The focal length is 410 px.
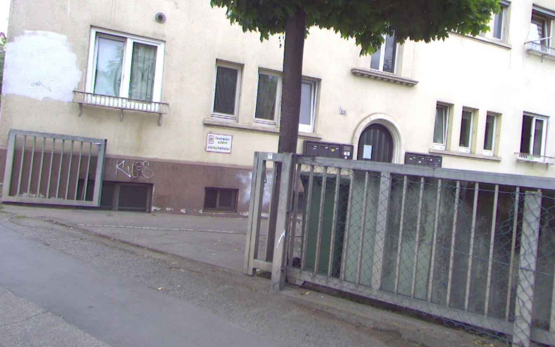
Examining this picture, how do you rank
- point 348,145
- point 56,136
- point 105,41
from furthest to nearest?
1. point 348,145
2. point 105,41
3. point 56,136

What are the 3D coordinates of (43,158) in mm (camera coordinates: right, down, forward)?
(-3754, -241, 7049)

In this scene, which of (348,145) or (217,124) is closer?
(217,124)

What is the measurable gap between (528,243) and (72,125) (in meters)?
7.00

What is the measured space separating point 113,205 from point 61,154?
4.00ft

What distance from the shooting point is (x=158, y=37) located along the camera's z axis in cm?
762

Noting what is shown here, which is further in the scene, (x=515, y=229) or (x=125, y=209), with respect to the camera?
(x=125, y=209)

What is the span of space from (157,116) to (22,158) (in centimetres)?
214

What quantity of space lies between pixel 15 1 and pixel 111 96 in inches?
76.4

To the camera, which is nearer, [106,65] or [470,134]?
[106,65]

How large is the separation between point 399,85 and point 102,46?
6.25m

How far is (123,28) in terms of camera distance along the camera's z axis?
7.42m

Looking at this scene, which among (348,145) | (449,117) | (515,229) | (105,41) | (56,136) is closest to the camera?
(515,229)

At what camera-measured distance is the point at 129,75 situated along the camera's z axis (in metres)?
7.56

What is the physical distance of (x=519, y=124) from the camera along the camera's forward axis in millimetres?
10886

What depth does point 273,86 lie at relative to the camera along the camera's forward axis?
9.07 meters

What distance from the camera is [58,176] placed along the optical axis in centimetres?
712

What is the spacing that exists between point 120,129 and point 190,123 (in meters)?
1.21

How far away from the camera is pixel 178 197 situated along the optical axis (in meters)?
7.84

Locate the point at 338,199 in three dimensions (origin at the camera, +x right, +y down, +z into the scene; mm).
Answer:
(570, 232, 3850)

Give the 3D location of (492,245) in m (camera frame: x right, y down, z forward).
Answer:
(1.63, 0.53, 3.03)

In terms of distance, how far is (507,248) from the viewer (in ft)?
9.68

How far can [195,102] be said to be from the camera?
792 cm
